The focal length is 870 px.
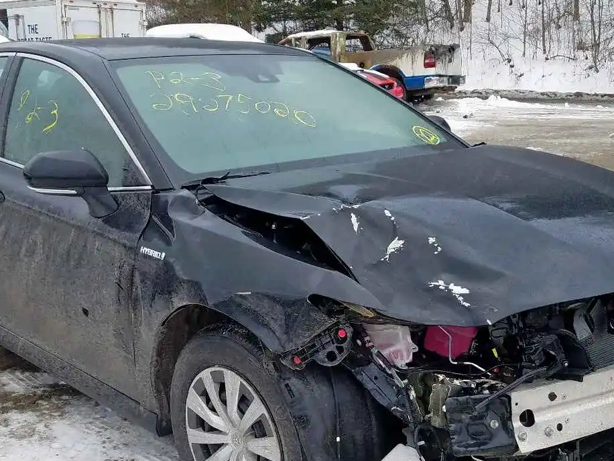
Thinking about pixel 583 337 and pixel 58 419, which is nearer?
pixel 583 337

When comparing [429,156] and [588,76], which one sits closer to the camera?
[429,156]

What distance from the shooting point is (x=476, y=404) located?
2.46 metres

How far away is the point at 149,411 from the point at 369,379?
1056 millimetres

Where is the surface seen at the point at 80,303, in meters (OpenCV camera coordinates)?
(-0.91, 0.29, 3.48)

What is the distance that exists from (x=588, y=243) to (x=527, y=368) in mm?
526

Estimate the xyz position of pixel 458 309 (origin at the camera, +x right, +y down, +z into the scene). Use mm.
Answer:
(429, 222, 2449)

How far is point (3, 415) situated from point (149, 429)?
1.07 metres

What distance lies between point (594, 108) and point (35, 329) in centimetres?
1832

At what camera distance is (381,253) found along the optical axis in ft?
8.74

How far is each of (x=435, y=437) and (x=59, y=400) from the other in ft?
7.43

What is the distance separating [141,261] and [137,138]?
504 millimetres

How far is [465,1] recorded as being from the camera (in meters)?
37.2

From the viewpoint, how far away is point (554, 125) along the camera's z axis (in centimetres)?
1606

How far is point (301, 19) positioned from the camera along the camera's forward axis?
116 feet

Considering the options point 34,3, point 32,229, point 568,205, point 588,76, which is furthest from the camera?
point 588,76

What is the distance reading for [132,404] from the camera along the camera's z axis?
333cm

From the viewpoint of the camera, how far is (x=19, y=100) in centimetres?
407

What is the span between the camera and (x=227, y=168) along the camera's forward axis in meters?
3.35

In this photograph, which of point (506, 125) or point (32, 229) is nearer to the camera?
point (32, 229)

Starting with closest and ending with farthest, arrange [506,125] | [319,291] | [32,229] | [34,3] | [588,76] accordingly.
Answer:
1. [319,291]
2. [32,229]
3. [506,125]
4. [34,3]
5. [588,76]

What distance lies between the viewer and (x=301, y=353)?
8.48 ft

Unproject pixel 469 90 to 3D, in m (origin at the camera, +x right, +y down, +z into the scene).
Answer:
(5.12, -4.37, 27.73)
